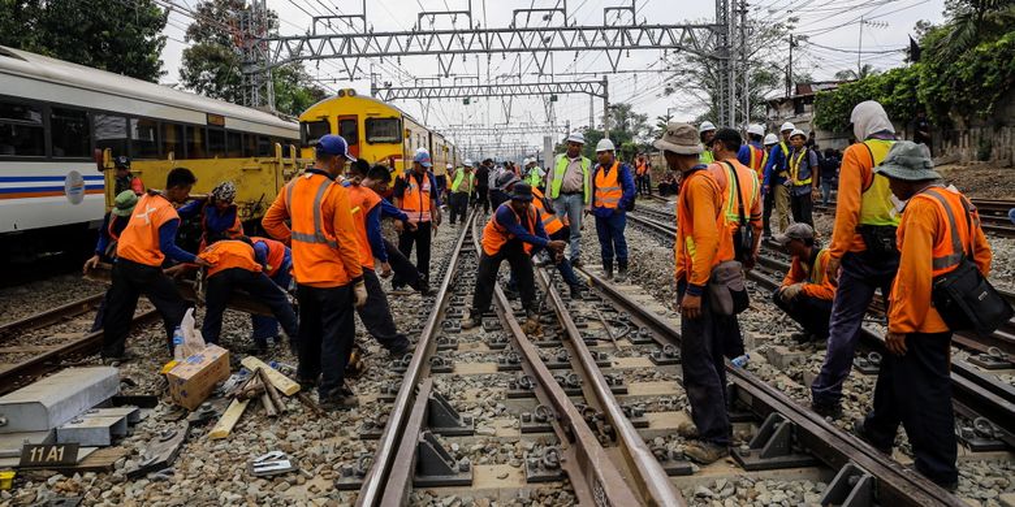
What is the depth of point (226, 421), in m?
4.385
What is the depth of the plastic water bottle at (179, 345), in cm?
541.0
